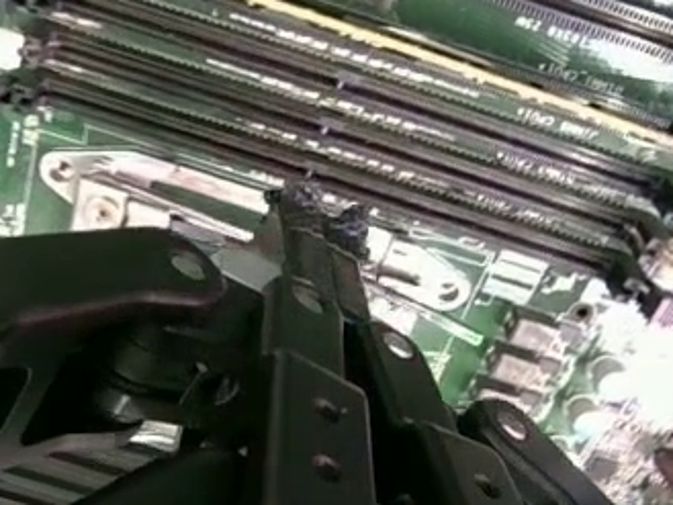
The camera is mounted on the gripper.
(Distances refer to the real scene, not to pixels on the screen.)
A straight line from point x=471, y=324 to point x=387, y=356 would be eight centimetres long.
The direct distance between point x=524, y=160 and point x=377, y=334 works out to seven centimetres.
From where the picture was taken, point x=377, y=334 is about thirteen centimetres away.
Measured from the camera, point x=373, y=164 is eighteen centimetres away.
